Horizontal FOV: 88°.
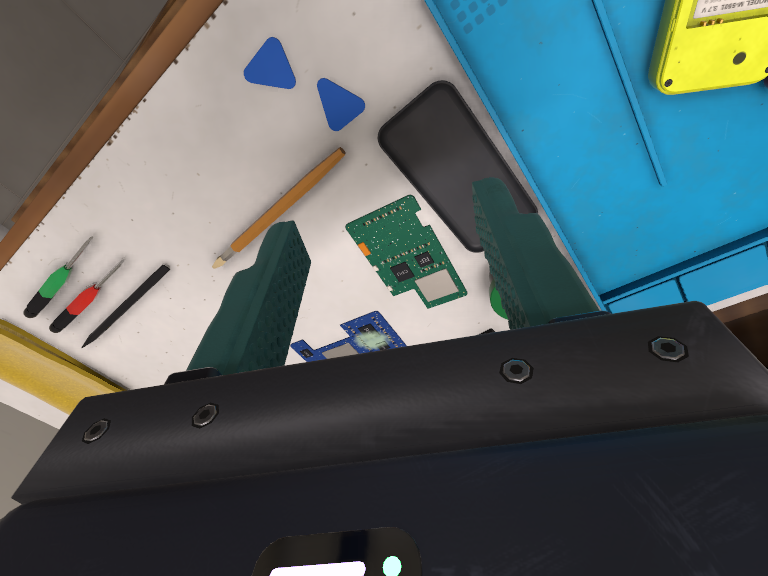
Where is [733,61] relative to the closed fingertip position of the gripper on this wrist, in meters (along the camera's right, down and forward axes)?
(0.146, -0.071, 0.018)

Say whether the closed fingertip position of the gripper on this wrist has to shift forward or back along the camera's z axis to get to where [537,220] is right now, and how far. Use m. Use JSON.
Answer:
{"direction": "back", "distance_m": 0.040}

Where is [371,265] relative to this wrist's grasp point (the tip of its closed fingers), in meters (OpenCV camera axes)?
(-0.009, 0.009, 0.122)

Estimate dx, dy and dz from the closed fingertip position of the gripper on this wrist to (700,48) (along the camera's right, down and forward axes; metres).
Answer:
(0.131, -0.076, 0.016)

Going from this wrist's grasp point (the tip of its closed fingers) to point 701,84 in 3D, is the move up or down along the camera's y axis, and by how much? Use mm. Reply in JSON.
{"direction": "up", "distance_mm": 65}

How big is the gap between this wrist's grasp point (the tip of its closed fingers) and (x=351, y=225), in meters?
0.106

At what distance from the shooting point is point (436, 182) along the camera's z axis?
230 mm

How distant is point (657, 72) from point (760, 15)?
0.038 metres

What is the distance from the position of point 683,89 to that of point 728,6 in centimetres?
3.1

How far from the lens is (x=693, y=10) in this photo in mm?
162

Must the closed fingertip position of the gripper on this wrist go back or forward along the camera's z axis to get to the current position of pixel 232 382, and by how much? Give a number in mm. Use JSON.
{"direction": "back", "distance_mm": 80}

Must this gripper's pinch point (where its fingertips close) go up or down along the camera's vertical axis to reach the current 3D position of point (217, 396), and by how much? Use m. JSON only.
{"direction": "down", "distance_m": 0.043}

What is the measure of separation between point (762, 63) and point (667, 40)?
42 millimetres

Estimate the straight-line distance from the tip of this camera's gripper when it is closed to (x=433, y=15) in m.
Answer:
0.098

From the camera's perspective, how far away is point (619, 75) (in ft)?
0.610

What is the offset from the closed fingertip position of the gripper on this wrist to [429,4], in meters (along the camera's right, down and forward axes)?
(0.019, -0.096, 0.019)

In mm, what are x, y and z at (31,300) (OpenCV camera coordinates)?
(-276, 10, 313)

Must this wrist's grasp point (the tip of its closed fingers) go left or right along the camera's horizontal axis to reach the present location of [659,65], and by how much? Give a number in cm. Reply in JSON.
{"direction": "right", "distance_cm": 11.9}

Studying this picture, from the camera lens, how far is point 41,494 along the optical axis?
0.202 ft

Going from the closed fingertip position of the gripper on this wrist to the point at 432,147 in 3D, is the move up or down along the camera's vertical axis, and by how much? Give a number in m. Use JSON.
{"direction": "up", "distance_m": 0.052}
